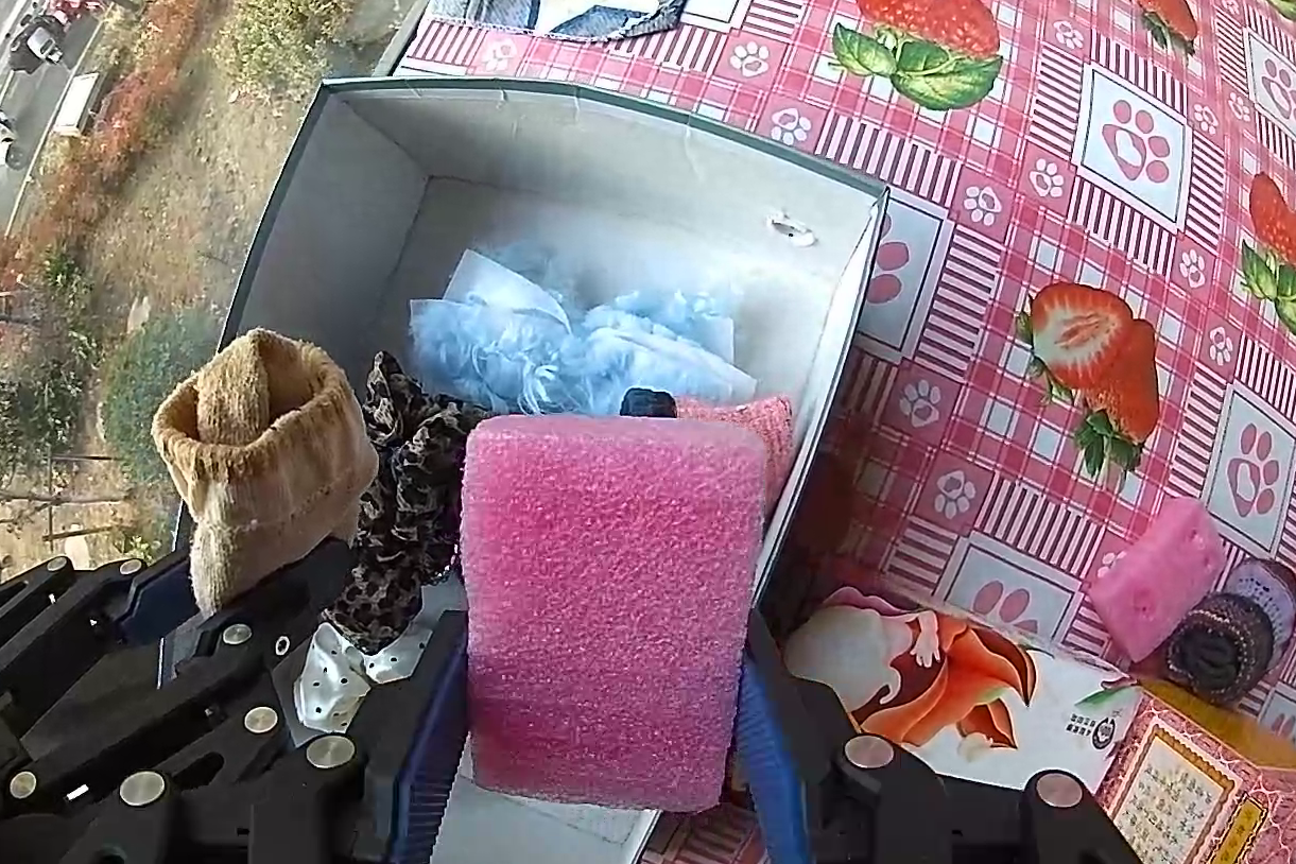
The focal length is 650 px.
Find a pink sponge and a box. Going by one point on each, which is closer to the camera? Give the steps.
Pink sponge: pixel (609, 539), depth ≈ 10.0 cm
Box: pixel (403, 175), depth ≈ 27.0 cm
Comparison: 10.0 < 27.0
Answer: pink sponge
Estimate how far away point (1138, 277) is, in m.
0.219
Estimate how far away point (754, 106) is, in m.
0.260
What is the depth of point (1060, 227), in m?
0.229
